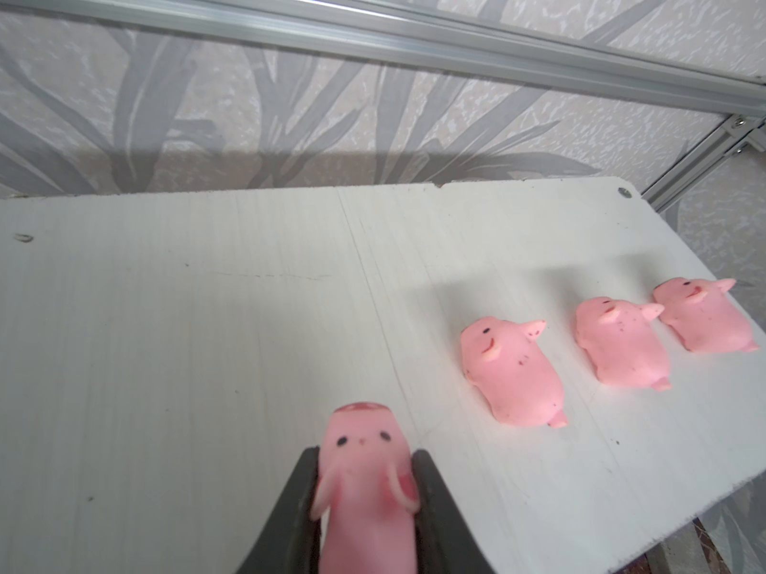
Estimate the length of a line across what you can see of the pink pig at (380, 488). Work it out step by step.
True span ≈ 2.4 cm
Endpoints: (317, 488), (416, 488)
Span in pixels = 416 − 317 = 99 px
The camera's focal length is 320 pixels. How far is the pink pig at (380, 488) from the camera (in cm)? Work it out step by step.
Distance = focal length × true span ÷ span in pixels = 320 × 2.4 ÷ 99 = 7.8 cm
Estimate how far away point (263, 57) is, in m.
0.273
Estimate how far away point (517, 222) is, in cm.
21.8
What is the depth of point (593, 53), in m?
0.314
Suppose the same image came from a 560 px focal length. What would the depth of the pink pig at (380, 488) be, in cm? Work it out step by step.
Distance = focal length × true span ÷ span in pixels = 560 × 2.4 ÷ 99 = 13.6 cm
